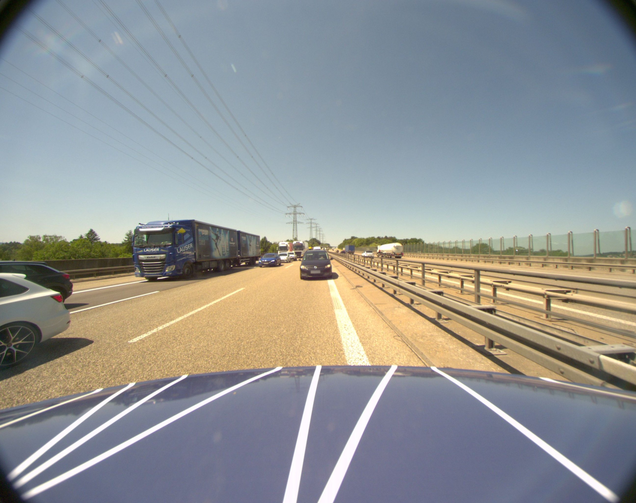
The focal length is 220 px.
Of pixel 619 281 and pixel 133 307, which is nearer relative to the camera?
pixel 133 307

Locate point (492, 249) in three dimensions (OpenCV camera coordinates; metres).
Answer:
(24.18, -0.57, 31.23)

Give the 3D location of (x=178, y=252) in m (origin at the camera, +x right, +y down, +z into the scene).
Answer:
(-8.48, -0.08, 13.47)

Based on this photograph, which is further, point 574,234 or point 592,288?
point 574,234

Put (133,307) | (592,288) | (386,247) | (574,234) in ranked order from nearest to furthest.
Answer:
(133,307) < (592,288) < (574,234) < (386,247)

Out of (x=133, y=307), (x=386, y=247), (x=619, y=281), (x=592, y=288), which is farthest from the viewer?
(x=386, y=247)

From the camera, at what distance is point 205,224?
16.8 metres

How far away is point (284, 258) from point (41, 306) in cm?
2737

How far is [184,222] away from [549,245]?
33.9 m

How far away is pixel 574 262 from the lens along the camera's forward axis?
68.8 ft

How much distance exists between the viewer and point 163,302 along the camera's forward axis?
26.3 ft

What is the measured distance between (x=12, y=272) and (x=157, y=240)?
8.58 metres

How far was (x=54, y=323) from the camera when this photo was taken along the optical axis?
12.5ft

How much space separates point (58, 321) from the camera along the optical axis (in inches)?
154

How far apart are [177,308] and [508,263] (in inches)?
1398

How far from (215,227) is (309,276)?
1090 cm

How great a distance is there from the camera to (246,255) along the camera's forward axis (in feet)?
83.2

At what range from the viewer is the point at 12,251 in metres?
65.1

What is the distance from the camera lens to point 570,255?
21.3 metres

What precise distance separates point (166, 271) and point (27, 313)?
10429 mm

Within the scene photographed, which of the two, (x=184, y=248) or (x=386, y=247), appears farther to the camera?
(x=386, y=247)

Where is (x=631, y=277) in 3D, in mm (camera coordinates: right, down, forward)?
(21817, 1656, 15620)

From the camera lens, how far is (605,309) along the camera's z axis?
3757 mm
